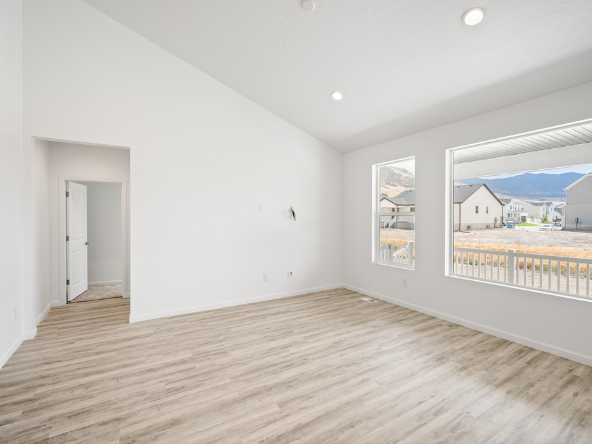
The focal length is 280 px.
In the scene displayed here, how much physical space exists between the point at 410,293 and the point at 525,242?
1619mm

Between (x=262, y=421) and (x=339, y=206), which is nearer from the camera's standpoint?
(x=262, y=421)

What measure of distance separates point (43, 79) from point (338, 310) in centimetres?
485

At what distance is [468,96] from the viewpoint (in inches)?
127

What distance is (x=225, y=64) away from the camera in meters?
3.86

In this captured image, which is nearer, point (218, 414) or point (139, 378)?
point (218, 414)

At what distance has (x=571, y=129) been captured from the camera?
2.86 m

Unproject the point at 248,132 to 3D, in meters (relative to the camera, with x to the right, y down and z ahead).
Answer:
(-0.80, -1.49, 4.58)

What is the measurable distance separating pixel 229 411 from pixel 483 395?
6.41 ft

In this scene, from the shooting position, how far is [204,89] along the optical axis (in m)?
4.19

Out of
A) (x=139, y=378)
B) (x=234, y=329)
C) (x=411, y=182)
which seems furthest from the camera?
(x=411, y=182)

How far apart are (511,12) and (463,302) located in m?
3.10

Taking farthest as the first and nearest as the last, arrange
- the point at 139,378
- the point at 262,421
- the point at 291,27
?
the point at 291,27 → the point at 139,378 → the point at 262,421

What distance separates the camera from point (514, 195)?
11.5ft

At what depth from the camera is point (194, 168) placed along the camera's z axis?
4107 millimetres

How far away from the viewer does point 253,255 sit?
4668mm

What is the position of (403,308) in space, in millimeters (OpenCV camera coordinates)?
(1667, 1342, 4355)

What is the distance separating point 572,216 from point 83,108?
581 centimetres

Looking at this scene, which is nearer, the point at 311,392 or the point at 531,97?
the point at 311,392

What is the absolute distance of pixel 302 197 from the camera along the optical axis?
204 inches

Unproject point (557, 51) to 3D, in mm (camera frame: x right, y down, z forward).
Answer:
(2266, -1477, 2412)

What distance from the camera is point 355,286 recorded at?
5402mm

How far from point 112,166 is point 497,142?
5.74m
